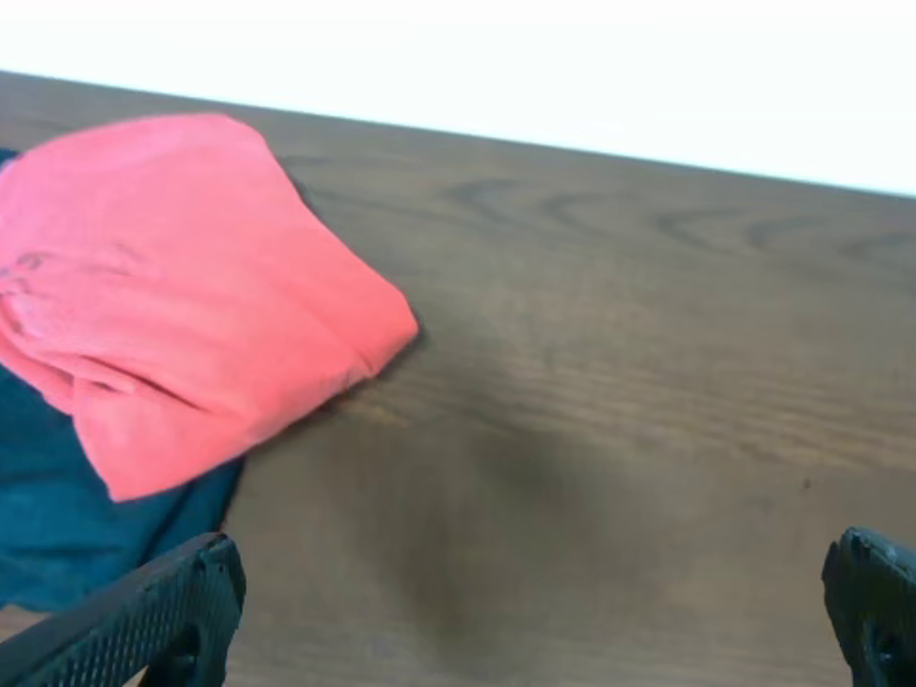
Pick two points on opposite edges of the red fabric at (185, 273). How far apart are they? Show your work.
True span ≈ 19.8 cm
Opposite edges: (46, 397), (289, 182)
Apparent span = √((289 - 46)² + (397 - 182)²) = 324 px
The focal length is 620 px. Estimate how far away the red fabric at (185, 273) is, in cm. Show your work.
Depth = focal length · true span / apparent span = 620 · 19.8 / 324 = 37.9 cm
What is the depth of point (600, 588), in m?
0.39
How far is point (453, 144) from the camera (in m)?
0.63
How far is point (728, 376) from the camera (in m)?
0.50
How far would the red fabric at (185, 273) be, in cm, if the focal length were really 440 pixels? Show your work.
Depth = focal length · true span / apparent span = 440 · 19.8 / 324 = 26.9 cm
